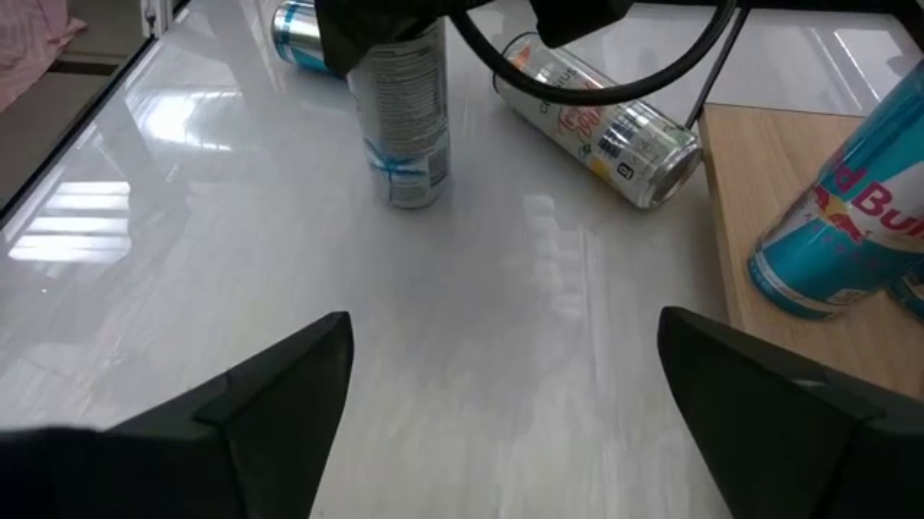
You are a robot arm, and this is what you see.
Q: How far forward must the end effector still travel before its fingertips draw even with the blue Red Bull can seen at [842, 245]? Roughly is fine. Spell it out.
A: eighty-four millimetres
Q: For alignment with the silver can seen at [296, 30], how should the TCP move sideways and vertically in the tool frame? Roughly is fine. Spell it out.
A: left: one hundred forty-five millimetres / up: ninety-seven millimetres
Q: How far should I advance the hand so its fingertips are level with the wooden board seen at [768, 144]? Roughly is fine. Spell it out.
A: two hundred ten millimetres
